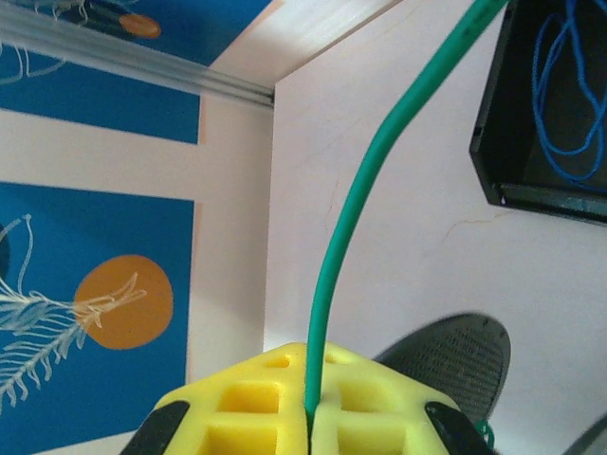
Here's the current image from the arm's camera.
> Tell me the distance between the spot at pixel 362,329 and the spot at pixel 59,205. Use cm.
My estimate is 50.9 cm.
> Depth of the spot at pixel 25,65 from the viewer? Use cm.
It's roughly 57.0 cm from the lens.
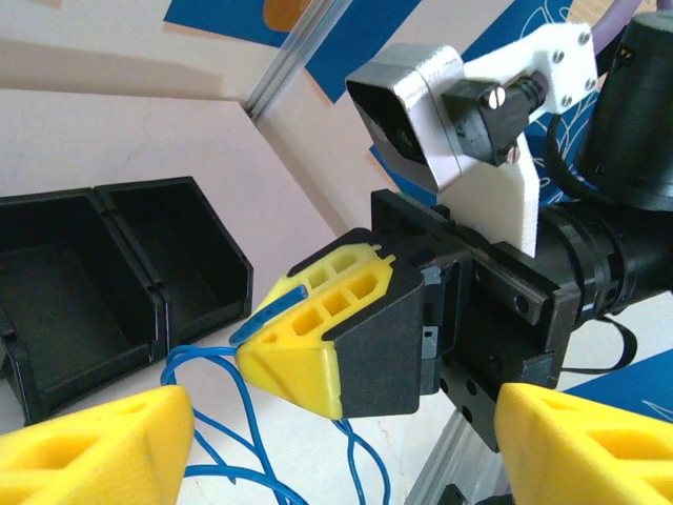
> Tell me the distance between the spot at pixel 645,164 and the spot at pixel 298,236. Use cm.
My estimate is 57.8 cm.
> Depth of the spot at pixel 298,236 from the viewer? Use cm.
It's roughly 70.1 cm from the lens.
